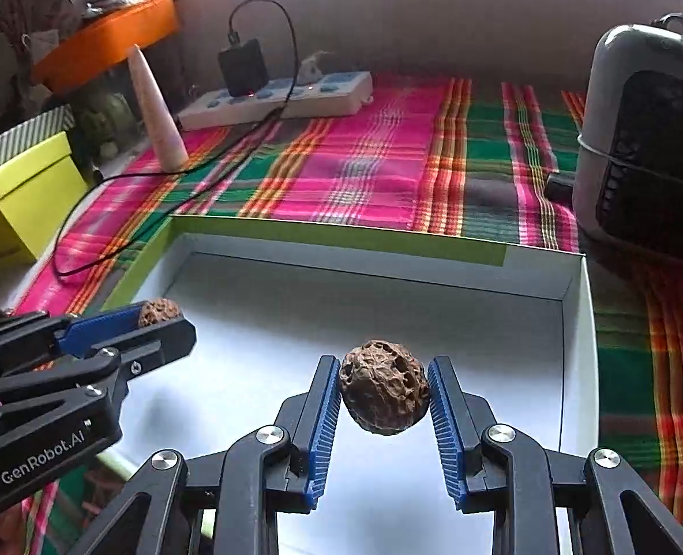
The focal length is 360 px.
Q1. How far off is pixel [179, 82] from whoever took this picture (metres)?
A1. 0.509 metres.

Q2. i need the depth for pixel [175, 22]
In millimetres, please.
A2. 417 millimetres.

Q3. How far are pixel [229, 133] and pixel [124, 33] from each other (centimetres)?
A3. 25.1 centimetres.

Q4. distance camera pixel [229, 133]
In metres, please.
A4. 0.378 metres.

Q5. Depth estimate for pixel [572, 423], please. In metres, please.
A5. 0.107 metres.

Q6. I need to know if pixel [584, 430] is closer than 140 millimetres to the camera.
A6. Yes.

